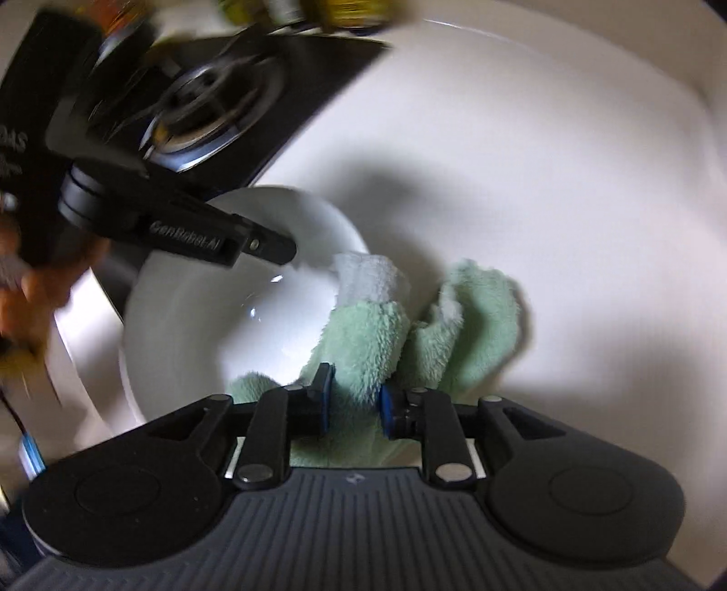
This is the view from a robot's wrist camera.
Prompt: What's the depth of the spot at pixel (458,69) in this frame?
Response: 32.2 centimeters.

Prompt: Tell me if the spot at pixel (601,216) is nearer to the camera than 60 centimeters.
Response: Yes.

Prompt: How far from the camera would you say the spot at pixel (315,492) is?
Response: 5.2 centimeters.

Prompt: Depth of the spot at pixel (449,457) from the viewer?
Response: 6.1 centimeters.

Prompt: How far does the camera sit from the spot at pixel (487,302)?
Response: 20.3 centimeters.

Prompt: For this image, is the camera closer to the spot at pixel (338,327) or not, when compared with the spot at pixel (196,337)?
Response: Yes.

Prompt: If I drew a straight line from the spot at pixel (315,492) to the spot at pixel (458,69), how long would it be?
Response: 42.2 centimeters.

